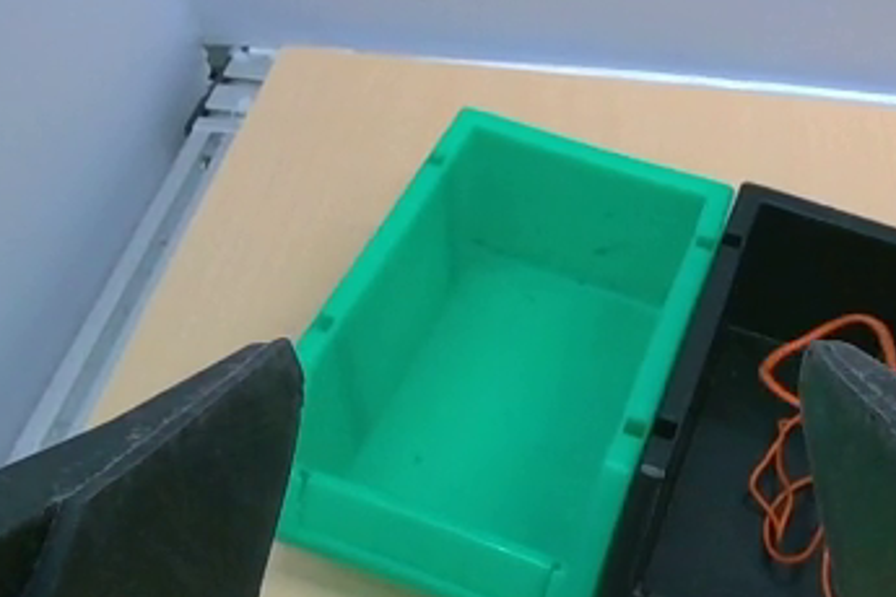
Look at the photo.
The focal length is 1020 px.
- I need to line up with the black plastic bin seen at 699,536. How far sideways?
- 4.8 cm to the right
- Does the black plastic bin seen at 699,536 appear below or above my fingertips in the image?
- below
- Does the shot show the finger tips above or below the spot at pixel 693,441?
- above
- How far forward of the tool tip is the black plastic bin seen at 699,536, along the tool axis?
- 7.5 cm
